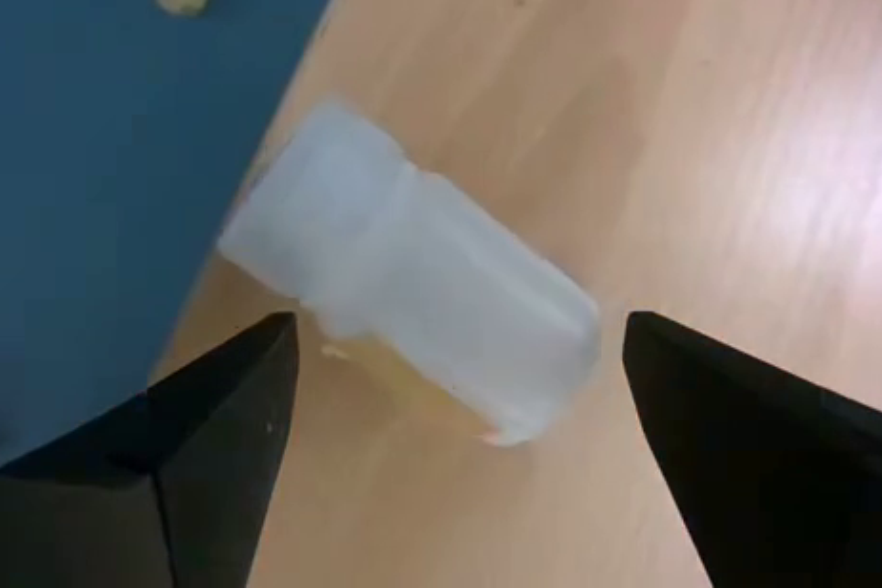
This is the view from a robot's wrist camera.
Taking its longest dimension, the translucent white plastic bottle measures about 0.064 meters.
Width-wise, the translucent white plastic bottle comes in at 0.029 meters.
